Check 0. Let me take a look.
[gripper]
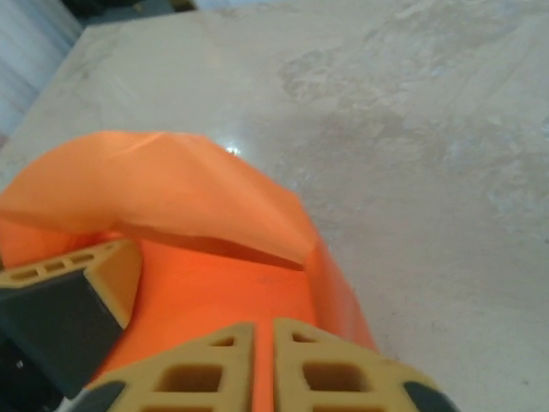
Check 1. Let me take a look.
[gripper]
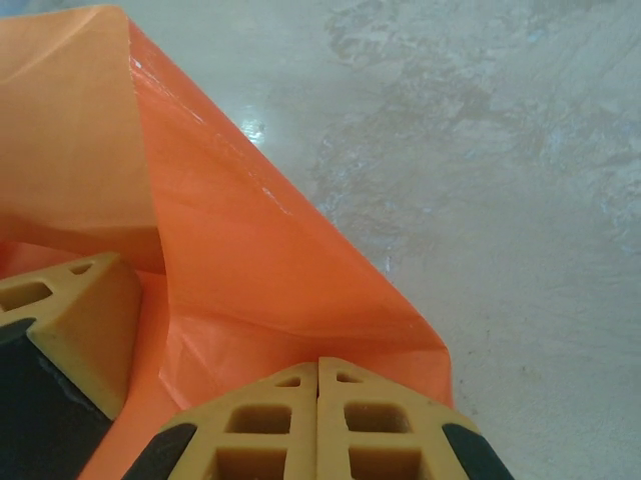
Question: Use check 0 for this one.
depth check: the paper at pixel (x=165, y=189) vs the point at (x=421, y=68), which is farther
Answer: point at (x=421, y=68)

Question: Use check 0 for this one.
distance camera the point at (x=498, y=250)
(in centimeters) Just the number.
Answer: 29.2

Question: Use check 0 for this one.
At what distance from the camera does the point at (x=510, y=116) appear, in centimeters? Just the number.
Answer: 34.1

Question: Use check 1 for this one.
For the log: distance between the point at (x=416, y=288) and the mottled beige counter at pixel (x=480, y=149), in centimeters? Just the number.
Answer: 11.1

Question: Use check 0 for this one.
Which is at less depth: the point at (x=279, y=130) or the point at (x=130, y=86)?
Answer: point at (x=279, y=130)

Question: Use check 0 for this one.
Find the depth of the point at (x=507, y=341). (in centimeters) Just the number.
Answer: 26.4

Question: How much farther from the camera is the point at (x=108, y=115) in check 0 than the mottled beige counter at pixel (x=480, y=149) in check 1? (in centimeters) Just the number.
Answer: 27.5

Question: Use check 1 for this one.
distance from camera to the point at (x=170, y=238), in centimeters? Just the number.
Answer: 8.9

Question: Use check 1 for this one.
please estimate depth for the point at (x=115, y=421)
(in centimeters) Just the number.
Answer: 10.1

